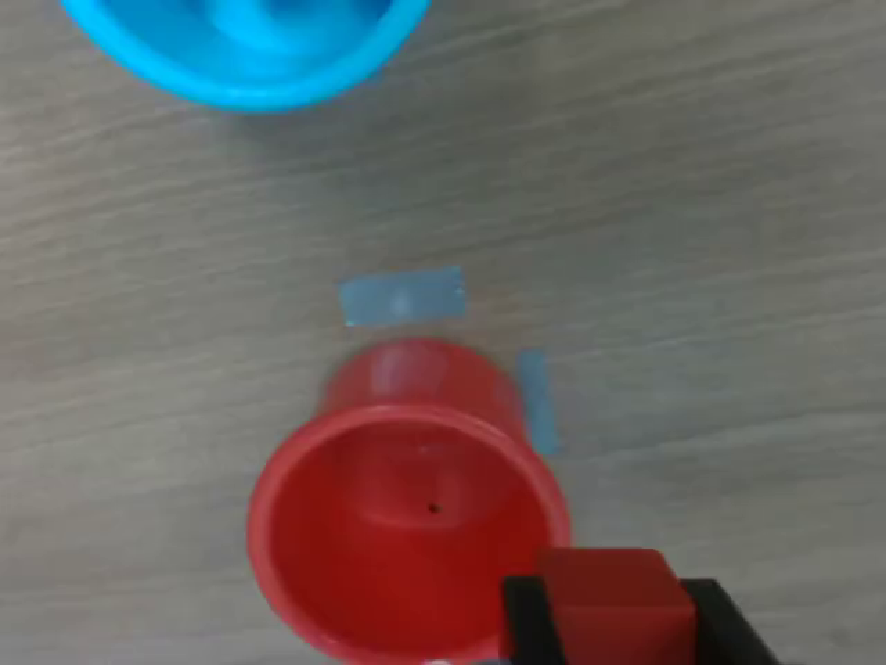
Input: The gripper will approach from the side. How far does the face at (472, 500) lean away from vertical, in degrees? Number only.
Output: 76
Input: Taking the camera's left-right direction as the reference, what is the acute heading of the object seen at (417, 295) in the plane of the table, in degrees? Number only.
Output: 7
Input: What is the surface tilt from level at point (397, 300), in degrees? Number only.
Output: 0
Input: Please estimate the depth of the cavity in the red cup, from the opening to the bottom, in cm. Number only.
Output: 6.9
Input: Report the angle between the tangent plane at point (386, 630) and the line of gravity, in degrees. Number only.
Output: 5
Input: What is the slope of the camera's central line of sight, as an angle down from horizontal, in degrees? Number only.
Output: 69
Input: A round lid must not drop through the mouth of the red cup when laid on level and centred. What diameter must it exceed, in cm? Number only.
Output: 8.2
